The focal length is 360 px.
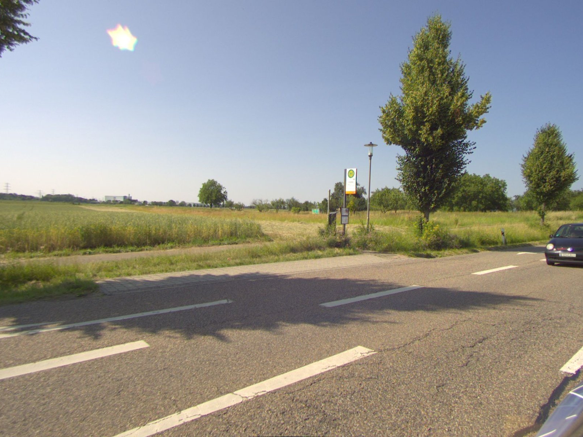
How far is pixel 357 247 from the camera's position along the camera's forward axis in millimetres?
16274

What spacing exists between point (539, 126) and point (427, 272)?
3105 cm

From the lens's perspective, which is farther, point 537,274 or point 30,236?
point 30,236

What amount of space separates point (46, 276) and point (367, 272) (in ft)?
26.0

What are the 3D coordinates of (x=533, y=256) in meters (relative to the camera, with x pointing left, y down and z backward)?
(-9.92, 1.51, -14.89)

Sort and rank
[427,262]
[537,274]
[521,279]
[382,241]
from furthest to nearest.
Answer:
[382,241] → [427,262] → [537,274] → [521,279]

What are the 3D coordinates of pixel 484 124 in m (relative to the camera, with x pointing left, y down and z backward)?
(-8.88, -4.18, -16.65)

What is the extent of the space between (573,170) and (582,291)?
29642mm

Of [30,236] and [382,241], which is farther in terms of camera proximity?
[382,241]

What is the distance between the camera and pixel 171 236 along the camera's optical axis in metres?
15.9

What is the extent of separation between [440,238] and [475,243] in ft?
11.1

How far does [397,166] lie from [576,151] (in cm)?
2296

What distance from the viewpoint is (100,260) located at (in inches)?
436

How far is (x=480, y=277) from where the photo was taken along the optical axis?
9.29 meters

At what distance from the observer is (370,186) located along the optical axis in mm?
17268

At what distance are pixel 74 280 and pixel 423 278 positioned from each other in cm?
807

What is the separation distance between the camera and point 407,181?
19.3 metres

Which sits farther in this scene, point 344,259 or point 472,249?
point 472,249

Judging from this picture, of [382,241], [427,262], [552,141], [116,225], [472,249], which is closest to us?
[427,262]

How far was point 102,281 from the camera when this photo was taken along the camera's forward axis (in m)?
8.08

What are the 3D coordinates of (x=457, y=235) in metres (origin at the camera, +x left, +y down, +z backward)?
(-9.40, 0.94, -20.53)

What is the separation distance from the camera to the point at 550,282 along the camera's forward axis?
8.61 m

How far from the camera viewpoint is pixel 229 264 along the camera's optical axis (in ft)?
35.8
